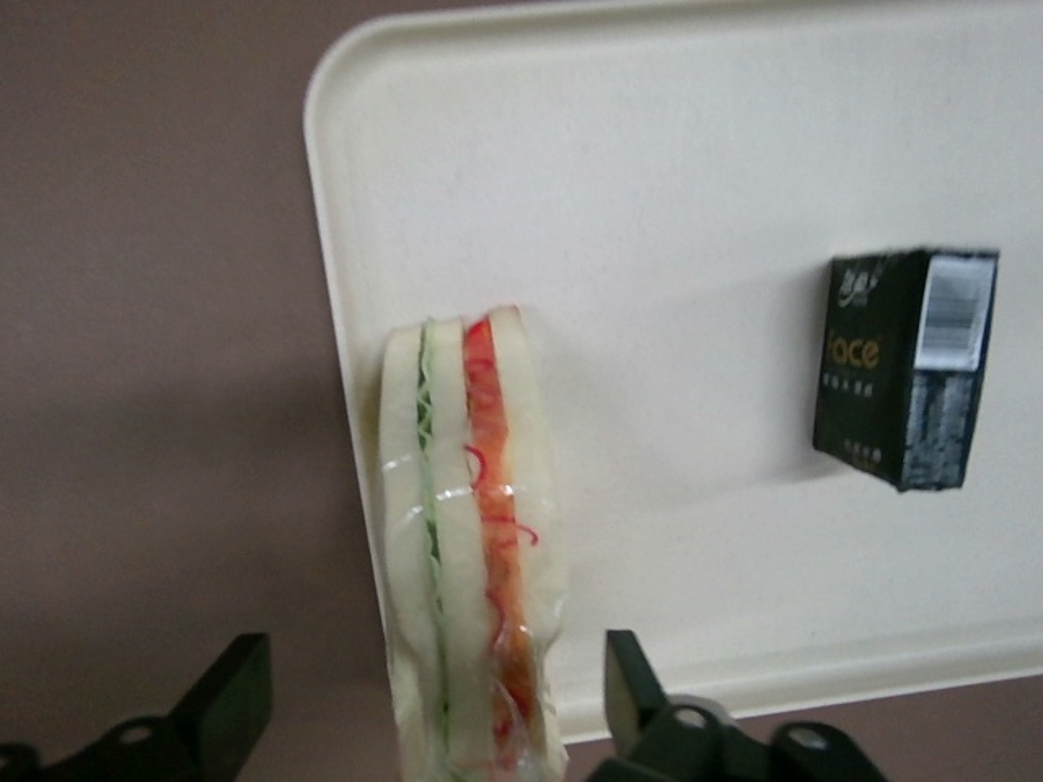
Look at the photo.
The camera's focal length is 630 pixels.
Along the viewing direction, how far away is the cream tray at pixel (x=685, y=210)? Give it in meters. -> 0.229 meters
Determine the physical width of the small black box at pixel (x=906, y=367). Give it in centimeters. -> 5.4 centimeters
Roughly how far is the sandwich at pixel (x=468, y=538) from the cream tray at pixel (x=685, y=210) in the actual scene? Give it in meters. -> 0.142 meters
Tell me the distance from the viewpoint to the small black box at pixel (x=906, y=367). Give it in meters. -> 0.191 meters
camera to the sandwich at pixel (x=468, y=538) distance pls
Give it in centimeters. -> 16.8 centimeters
